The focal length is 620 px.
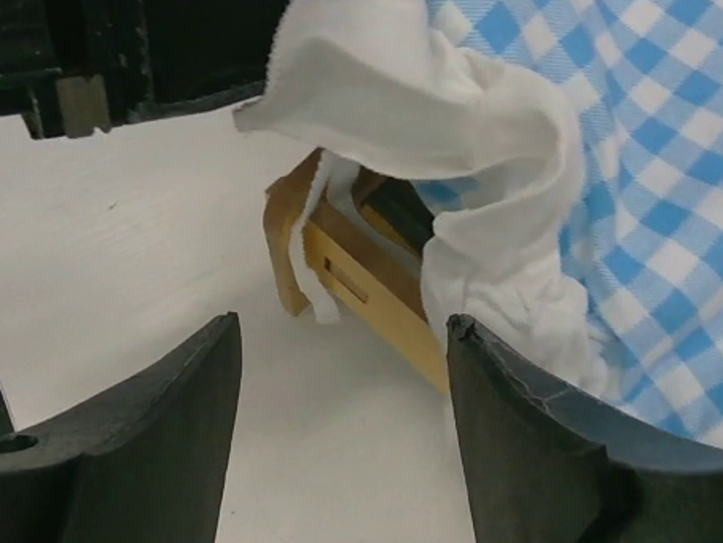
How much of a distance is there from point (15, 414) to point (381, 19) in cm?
24.4

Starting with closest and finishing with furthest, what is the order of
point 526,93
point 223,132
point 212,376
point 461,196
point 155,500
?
1. point 155,500
2. point 212,376
3. point 526,93
4. point 461,196
5. point 223,132

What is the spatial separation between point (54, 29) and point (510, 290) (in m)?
0.119

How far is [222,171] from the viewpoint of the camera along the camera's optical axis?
32.5 centimetres

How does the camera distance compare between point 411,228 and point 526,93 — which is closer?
point 526,93

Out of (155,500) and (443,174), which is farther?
(443,174)

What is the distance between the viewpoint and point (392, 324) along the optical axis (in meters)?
0.213

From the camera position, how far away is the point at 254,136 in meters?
0.334

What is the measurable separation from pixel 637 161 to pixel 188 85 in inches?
5.14

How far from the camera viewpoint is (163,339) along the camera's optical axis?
0.955ft

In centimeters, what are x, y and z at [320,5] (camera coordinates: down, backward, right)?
(-5.7, -13.0, -0.9)

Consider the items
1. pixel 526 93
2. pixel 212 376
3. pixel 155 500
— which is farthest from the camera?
pixel 526 93

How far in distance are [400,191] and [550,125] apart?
0.301 feet

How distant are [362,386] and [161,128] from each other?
17.5 cm

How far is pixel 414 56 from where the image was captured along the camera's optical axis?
139 millimetres

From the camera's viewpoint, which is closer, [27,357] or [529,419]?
[529,419]

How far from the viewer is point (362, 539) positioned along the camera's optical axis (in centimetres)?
26.6

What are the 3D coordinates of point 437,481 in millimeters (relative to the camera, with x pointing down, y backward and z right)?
(92, -276, 33)

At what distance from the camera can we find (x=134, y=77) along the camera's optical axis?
111mm

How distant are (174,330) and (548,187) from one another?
0.670 feet

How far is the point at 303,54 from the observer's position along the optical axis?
132 mm

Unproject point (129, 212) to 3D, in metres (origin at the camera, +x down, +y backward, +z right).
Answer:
(-0.030, -0.314, -0.118)

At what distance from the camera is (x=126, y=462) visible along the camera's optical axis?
72mm
